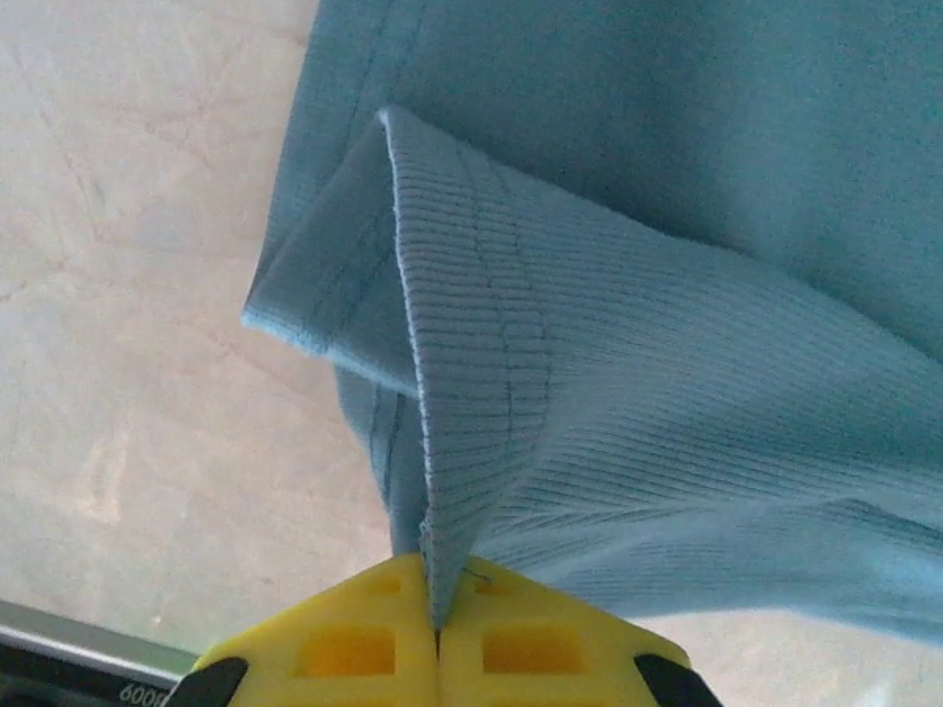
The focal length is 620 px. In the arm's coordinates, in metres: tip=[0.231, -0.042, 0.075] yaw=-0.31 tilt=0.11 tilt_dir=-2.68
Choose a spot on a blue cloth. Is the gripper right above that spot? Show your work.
Blue cloth: pixel (604, 240)
Spot straight below the gripper: (456, 373)
Gap right in the picture ≈ 0.027 m
Gap up in the picture ≈ 0.039 m
Picture right, in the arm's axes = (cos(yaw), sin(yaw)) = (cos(-0.31), sin(-0.31)) = (0.952, -0.305)
Picture up, in the arm's axes = (-sin(yaw), cos(yaw)) = (0.305, 0.952)
Move = gap right × picture right + gap up × picture up = 0.027 × (0.952, -0.305) + 0.039 × (0.305, 0.952) = (0.038, 0.029) m
Target = tip + move = (0.231, -0.042) + (0.038, 0.029) = (0.269, -0.013) m
Distance to move = √(0.038² + 0.029²) = 0.048 m
Lined up (within 0.02 m)? 0.048 ≥ 0.02, so no
